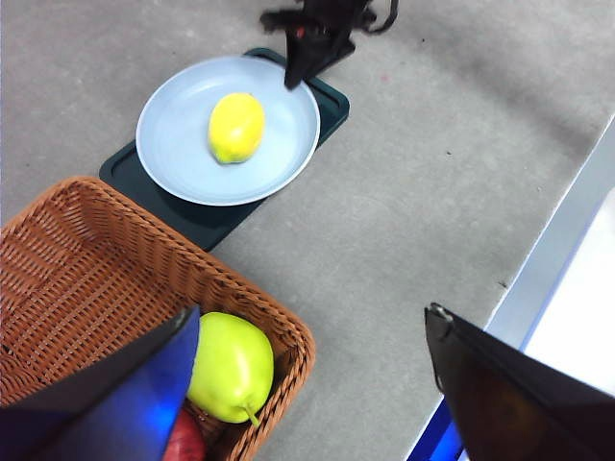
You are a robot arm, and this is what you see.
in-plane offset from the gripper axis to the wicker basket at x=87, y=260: left 223 mm / down 106 mm
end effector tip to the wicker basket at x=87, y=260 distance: 372 mm
